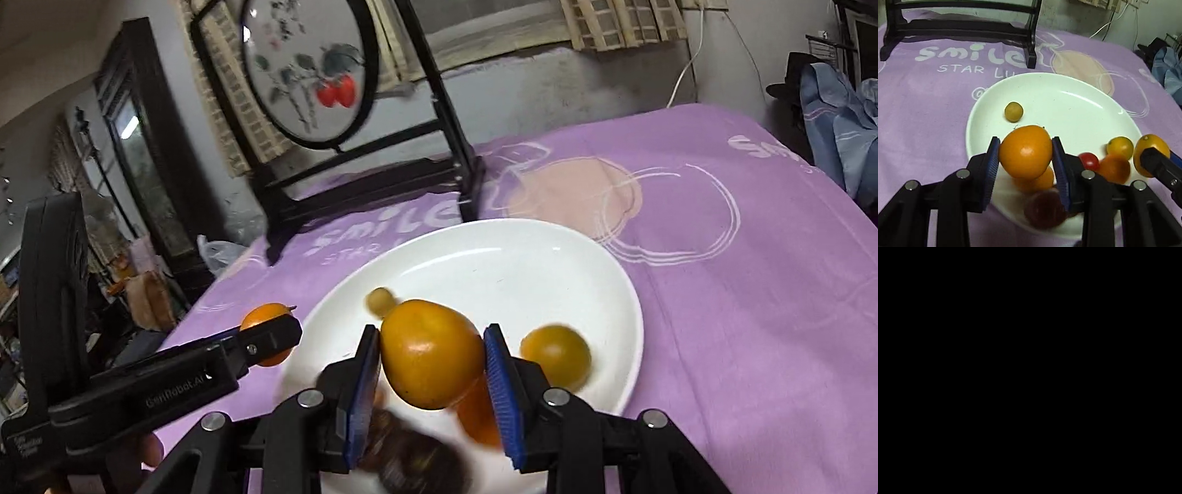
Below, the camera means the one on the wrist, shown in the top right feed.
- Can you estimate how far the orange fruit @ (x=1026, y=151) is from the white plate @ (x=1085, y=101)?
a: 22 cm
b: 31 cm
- a
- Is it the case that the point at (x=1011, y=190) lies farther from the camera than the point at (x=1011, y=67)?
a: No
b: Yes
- a
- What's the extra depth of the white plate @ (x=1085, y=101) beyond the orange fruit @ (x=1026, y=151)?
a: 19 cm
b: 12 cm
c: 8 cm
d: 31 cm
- a
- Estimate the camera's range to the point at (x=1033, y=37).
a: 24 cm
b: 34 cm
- b
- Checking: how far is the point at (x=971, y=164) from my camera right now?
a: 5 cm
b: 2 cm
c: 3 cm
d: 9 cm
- d
